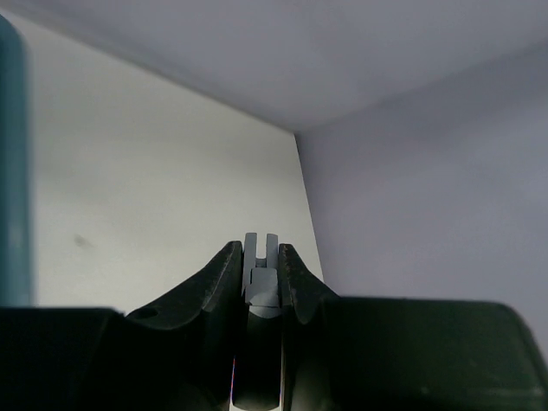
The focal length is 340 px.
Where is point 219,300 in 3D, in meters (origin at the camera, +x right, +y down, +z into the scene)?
(-0.014, 0.024, 0.084)

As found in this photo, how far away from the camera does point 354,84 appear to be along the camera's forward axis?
726 millimetres

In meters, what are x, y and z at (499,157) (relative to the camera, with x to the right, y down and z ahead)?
(0.493, -0.106, 0.739)

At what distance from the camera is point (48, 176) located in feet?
1.17

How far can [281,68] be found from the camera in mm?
609

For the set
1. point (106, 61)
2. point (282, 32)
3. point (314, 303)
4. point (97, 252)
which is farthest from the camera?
point (282, 32)

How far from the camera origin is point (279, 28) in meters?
0.50

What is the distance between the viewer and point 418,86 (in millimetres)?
798

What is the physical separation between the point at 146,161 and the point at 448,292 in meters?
0.71

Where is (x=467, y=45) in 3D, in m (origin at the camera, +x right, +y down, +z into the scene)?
(0.372, -0.307, 0.650)

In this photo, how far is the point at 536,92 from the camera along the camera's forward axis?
2.334 ft

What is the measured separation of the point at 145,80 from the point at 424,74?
22.89 inches

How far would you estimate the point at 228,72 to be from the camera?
58.8 centimetres

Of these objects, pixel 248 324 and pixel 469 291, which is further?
pixel 469 291

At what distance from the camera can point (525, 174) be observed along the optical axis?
28.12 inches

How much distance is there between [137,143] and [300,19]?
0.965 ft

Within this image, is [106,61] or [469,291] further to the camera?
[469,291]

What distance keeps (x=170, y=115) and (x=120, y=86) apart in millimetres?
91

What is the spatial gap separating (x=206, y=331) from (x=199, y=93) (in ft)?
2.01

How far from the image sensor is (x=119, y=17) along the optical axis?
421mm

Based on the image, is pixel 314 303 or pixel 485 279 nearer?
pixel 314 303

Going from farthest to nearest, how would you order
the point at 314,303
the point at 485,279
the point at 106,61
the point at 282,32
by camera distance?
the point at 485,279 > the point at 282,32 > the point at 106,61 > the point at 314,303

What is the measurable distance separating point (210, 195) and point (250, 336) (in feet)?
1.61
